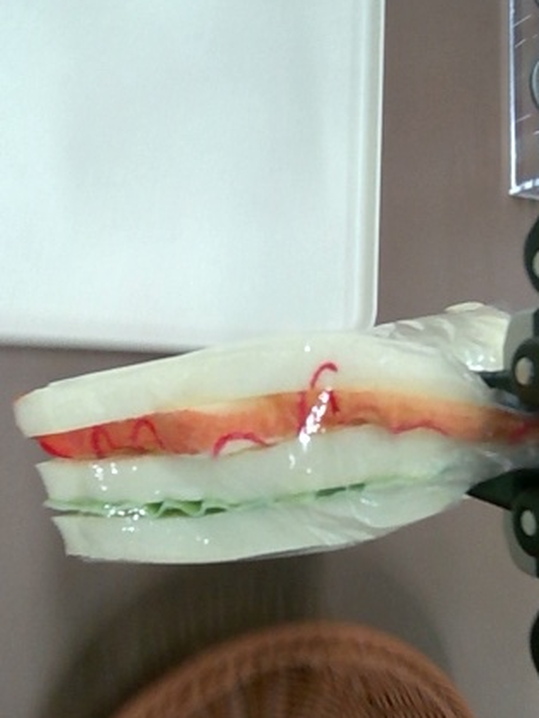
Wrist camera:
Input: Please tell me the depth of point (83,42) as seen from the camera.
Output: around 0.371m
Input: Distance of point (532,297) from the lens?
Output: around 0.514m
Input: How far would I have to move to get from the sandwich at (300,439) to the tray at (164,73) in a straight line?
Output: around 0.312m
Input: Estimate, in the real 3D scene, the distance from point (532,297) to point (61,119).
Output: around 0.361m
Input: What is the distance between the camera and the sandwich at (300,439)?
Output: around 0.151m
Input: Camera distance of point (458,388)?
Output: around 0.144m
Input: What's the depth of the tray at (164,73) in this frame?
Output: around 0.390m
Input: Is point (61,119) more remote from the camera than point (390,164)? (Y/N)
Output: N
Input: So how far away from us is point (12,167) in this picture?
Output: around 0.354m
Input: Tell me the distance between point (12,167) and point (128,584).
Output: around 0.240m
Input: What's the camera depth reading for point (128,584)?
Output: around 0.380m
